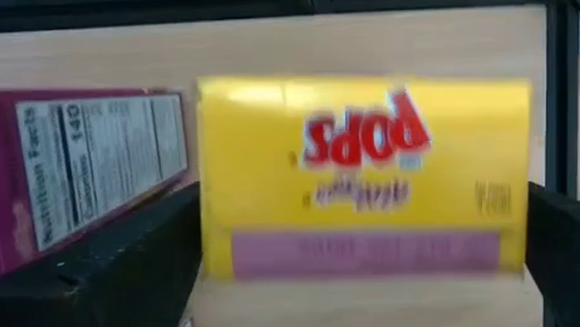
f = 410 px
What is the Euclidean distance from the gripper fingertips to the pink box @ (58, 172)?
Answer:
approximately 0.083 m
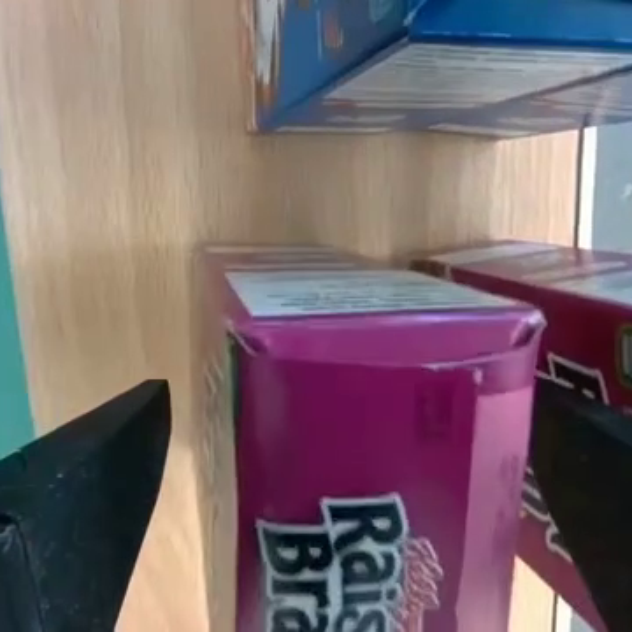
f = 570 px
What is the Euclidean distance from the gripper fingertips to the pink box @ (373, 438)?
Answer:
approximately 0.035 m
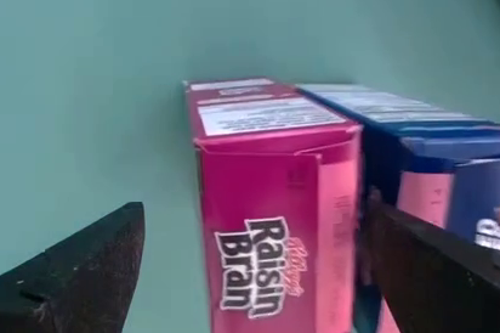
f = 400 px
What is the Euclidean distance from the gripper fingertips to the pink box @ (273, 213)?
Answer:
approximately 0.007 m
